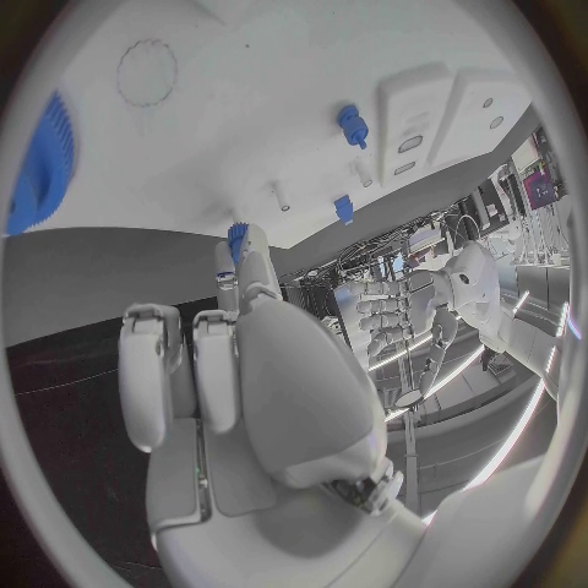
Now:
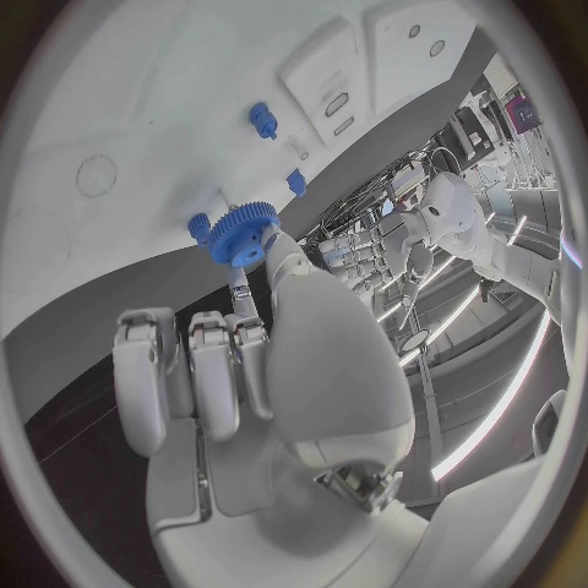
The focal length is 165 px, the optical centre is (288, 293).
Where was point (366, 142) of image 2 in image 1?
[407, 191]
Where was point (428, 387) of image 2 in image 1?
[410, 447]
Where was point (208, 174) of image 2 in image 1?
[273, 158]
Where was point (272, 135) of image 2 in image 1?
[361, 143]
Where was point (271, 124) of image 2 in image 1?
[362, 131]
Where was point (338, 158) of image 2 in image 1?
[380, 199]
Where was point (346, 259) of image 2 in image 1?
[372, 306]
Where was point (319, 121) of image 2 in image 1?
[390, 154]
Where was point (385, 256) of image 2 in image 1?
[409, 312]
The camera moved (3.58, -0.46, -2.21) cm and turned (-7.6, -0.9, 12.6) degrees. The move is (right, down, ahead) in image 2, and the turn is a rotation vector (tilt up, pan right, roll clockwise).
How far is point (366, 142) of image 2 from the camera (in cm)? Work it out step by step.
In image 1: (407, 191)
Lens distortion: too large to triangulate
Estimated depth ≈ 21.4 cm
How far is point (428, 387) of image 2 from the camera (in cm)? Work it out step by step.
In image 1: (410, 447)
Lens distortion: too large to triangulate
Estimated depth ≈ 189.9 cm
